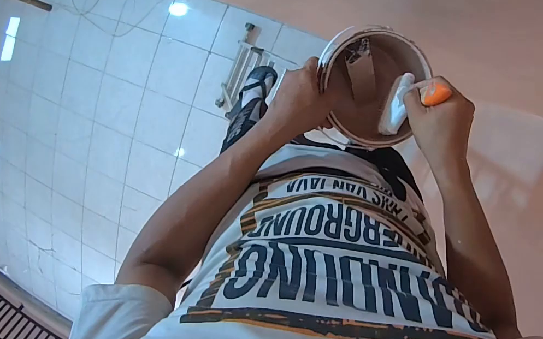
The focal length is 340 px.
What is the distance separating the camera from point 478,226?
357mm

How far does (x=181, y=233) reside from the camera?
38.5 centimetres

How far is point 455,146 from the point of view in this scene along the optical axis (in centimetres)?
35.7

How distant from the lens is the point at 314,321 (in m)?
0.210

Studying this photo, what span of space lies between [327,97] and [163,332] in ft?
1.188

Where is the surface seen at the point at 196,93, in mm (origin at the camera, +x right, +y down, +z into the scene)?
(-556, -543, 2371)

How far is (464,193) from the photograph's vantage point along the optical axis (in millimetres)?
359

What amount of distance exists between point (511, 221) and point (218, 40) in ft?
6.900

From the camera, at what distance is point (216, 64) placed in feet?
7.483

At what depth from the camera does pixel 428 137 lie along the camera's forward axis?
1.217 feet

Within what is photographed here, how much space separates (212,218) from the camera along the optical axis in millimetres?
410

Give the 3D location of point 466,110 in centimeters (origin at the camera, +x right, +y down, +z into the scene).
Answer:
(23.6, -7.1, 35.8)

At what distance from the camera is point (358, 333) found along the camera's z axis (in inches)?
7.98

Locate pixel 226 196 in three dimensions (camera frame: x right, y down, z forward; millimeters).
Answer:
(-56, 33, 411)
